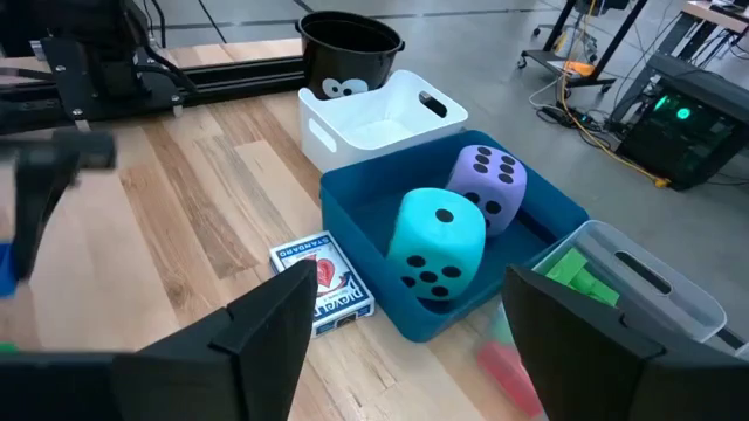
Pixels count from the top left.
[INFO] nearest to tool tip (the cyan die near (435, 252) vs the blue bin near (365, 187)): The cyan die.
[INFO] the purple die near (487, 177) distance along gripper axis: 297 mm.
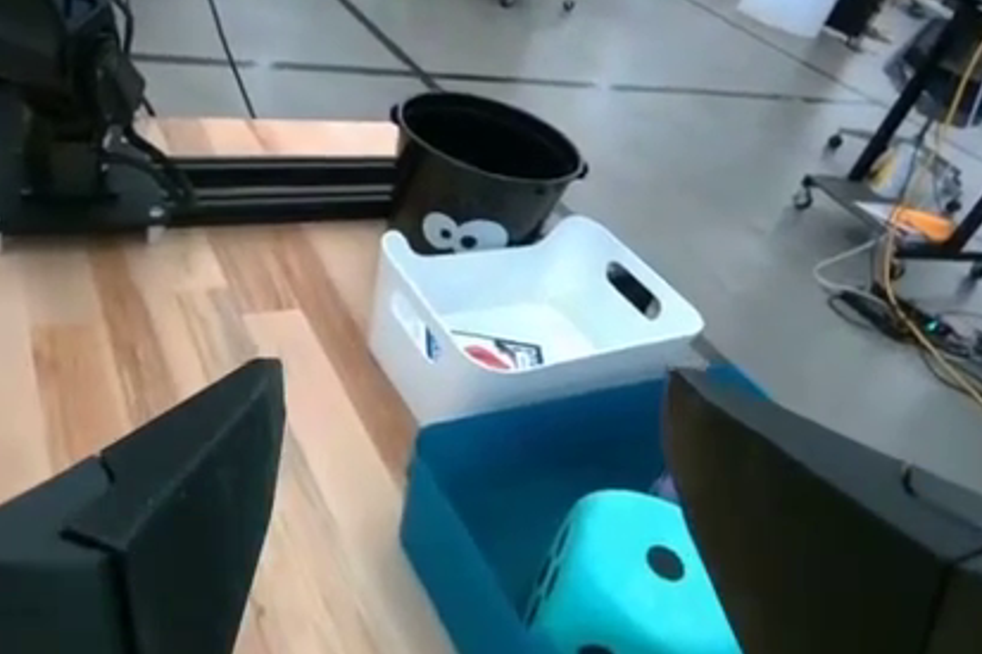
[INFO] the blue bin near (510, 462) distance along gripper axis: 282 mm.
